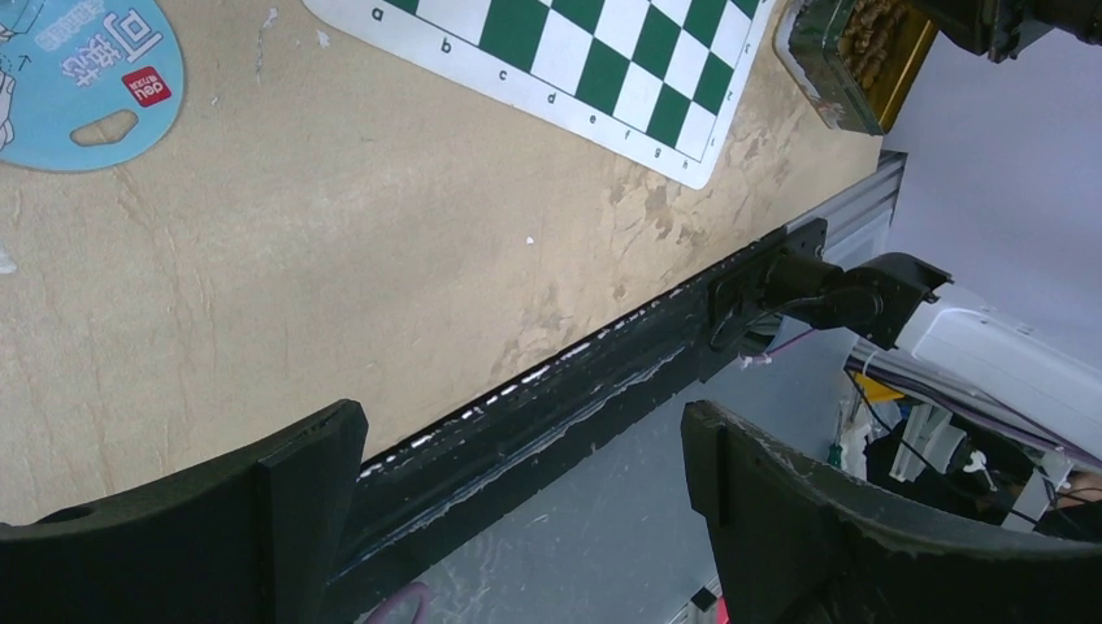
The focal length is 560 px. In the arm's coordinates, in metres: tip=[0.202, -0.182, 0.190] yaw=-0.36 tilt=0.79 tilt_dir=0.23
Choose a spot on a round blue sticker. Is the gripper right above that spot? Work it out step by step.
Round blue sticker: pixel (90, 51)
Spot straight below the gripper: (303, 250)
Error right in the image ≈ -0.061 m
Error up in the image ≈ 0.087 m
Image right, in the arm's axes = (cos(yaw), sin(yaw)) = (cos(-0.36), sin(-0.36)) = (0.936, -0.352)
Image up, in the arm's axes = (-sin(yaw), cos(yaw)) = (0.352, 0.936)
Move = error right × image right + error up × image up = -0.061 × (0.936, -0.352) + 0.087 × (0.352, 0.936) = (-0.026, 0.103) m
Target = tip + move = (0.202, -0.182) + (-0.026, 0.103) = (0.176, -0.079) m
Distance to move = √((-0.026)² + 0.103²) = 0.106 m
Lined up (within 0.02 m)? 0.106 ≥ 0.02, so no
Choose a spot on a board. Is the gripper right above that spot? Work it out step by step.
Board: pixel (625, 70)
Spot straight below the gripper: (303, 250)
Error right in the image ≈ 0.216 m
Error up in the image ≈ 0.081 m
Image right, in the arm's axes = (cos(yaw), sin(yaw)) = (cos(-0.36), sin(-0.36)) = (0.936, -0.352)
Image up, in the arm's axes = (-sin(yaw), cos(yaw)) = (0.352, 0.936)
Move = error right × image right + error up × image up = 0.216 × (0.936, -0.352) + 0.081 × (0.352, 0.936) = (0.231, 0.000) m
Target = tip + move = (0.202, -0.182) + (0.231, 0.000) = (0.433, -0.182) m
Distance to move = √(0.231² + 0.000²) = 0.231 m
Lined up (within 0.02 m)? 0.231 ≥ 0.02, so no
